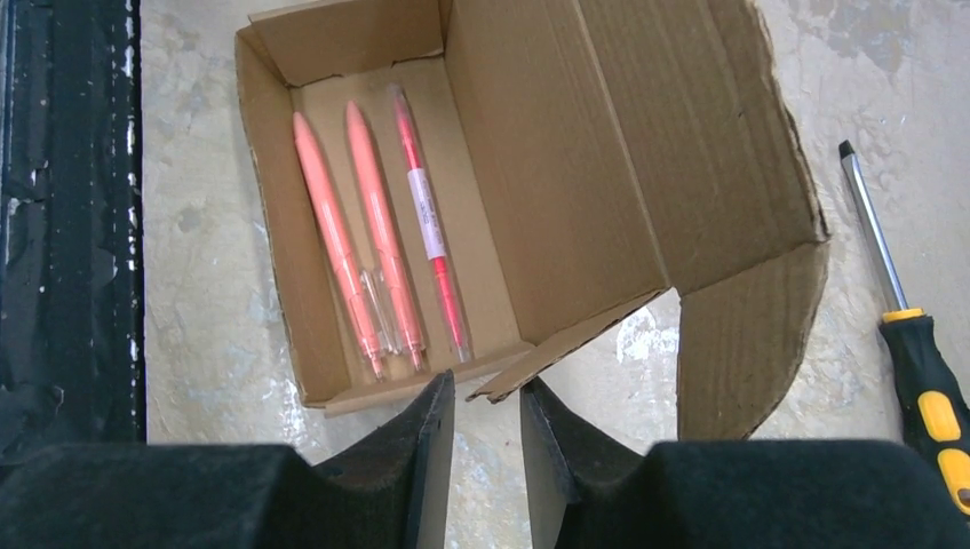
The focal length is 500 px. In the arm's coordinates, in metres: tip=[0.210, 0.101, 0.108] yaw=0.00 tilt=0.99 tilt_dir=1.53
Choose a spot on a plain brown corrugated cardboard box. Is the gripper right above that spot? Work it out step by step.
Plain brown corrugated cardboard box: pixel (625, 189)
Spot straight below the gripper: (478, 369)
Offset right in the image ≈ 0.035 m
Offset up in the image ≈ 0.046 m
Image right, in the arm's axes = (cos(yaw), sin(yaw)) = (cos(0.00), sin(0.00)) = (1.000, 0.000)
Image up, in the arm's axes = (-sin(yaw), cos(yaw)) = (0.000, 1.000)
Move = offset right × image right + offset up × image up = 0.035 × (1.000, 0.000) + 0.046 × (0.000, 1.000) = (0.035, 0.046) m
Goal = tip + move = (0.210, 0.101) + (0.035, 0.046) = (0.245, 0.147) m
Length of the move = √(0.035² + 0.046²) = 0.058 m
Lined up (within 0.02 m)? 0.058 ≥ 0.02, so no
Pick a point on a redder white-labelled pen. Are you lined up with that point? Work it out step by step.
Redder white-labelled pen: pixel (450, 297)
Spot straight below the gripper: (478, 369)
Offset right in the image ≈ -0.013 m
Offset up in the image ≈ 0.036 m
Image right, in the arm's axes = (cos(yaw), sin(yaw)) = (cos(0.00), sin(0.00)) = (1.000, 0.000)
Image up, in the arm's axes = (-sin(yaw), cos(yaw)) = (0.000, 1.000)
Move = offset right × image right + offset up × image up = -0.013 × (1.000, 0.000) + 0.036 × (0.000, 1.000) = (-0.013, 0.036) m
Goal = tip + move = (0.210, 0.101) + (-0.013, 0.036) = (0.197, 0.137) m
Length of the move = √((-0.013)² + 0.036²) = 0.038 m
Lined up (within 0.02 m)? 0.038 ≥ 0.02, so no
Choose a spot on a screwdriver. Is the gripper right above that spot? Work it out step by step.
Screwdriver: pixel (928, 388)
Spot straight below the gripper: (478, 369)
Offset right in the image ≈ 0.218 m
Offset up in the image ≈ -0.010 m
Image right, in the arm's axes = (cos(yaw), sin(yaw)) = (cos(0.00), sin(0.00)) = (1.000, 0.000)
Image up, in the arm's axes = (-sin(yaw), cos(yaw)) = (0.000, 1.000)
Move = offset right × image right + offset up × image up = 0.218 × (1.000, 0.000) + (-0.010) × (0.000, 1.000) = (0.218, -0.010) m
Goal = tip + move = (0.210, 0.101) + (0.218, -0.010) = (0.428, 0.091) m
Length of the move = √(0.218² + (-0.010)²) = 0.218 m
Lined up (within 0.02 m)? 0.218 ≥ 0.02, so no
